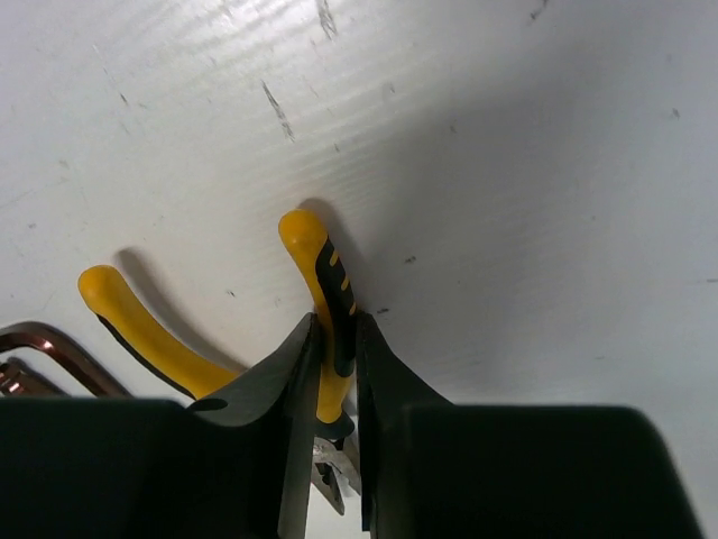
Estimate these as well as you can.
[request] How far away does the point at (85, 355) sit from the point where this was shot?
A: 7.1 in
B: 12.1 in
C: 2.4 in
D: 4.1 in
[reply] A
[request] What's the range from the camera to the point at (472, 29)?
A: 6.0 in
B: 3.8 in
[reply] B
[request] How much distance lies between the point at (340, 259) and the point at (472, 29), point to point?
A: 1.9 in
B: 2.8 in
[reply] B
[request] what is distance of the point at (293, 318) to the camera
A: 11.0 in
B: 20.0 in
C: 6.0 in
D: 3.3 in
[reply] C
